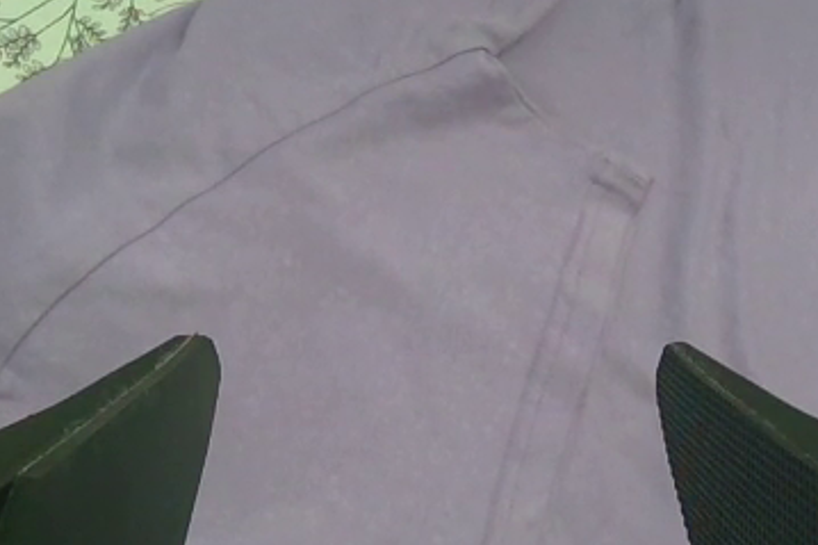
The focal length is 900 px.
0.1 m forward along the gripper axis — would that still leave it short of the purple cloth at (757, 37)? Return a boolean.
True

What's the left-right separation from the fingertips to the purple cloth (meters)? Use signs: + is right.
+0.138

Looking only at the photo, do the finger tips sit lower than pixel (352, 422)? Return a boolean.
False

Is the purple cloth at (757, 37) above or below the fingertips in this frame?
Above

